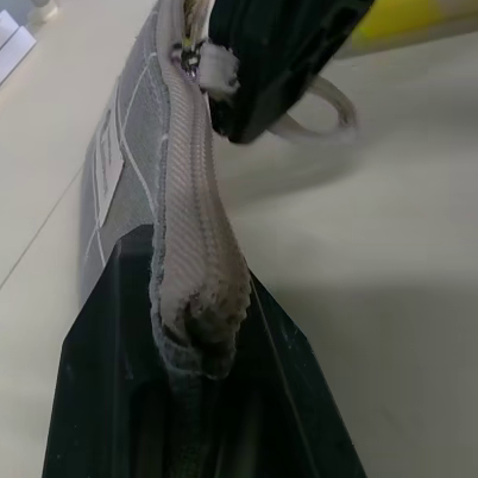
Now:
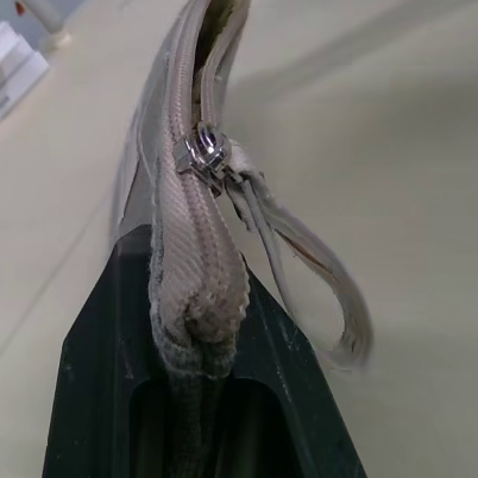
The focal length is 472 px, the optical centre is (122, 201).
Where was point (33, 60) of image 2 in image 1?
[18, 36]
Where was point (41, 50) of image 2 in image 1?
[28, 25]
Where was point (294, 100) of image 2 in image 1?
hidden
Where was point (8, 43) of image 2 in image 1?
out of view
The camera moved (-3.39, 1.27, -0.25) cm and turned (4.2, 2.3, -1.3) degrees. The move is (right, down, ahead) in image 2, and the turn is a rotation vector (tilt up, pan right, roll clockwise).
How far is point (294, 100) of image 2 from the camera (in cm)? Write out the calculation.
Same point in image 1: hidden, so can't triangulate
Depth ≈ 23.6 cm
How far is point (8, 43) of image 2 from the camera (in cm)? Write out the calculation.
Same point in image 1: out of view, so can't triangulate
Depth ≈ 51.7 cm
